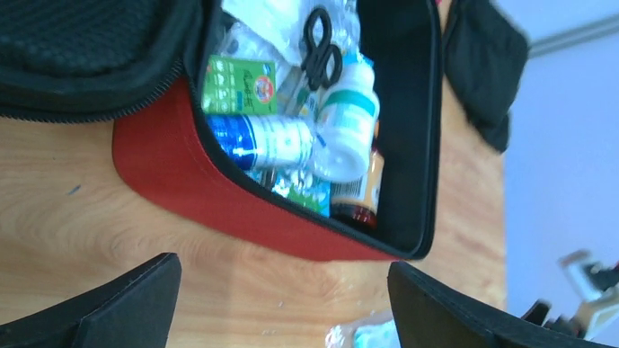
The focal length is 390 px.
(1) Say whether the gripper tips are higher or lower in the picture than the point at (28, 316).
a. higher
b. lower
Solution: a.
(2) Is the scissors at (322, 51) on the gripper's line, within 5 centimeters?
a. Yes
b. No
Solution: a.
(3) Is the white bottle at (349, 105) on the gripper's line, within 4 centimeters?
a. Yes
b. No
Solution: b.
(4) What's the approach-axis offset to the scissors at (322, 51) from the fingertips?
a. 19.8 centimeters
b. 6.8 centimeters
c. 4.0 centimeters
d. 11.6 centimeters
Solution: a.
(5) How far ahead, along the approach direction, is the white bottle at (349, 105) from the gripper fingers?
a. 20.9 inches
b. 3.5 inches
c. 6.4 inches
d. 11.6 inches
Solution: c.
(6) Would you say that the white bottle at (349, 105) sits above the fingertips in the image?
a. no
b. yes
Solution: b.
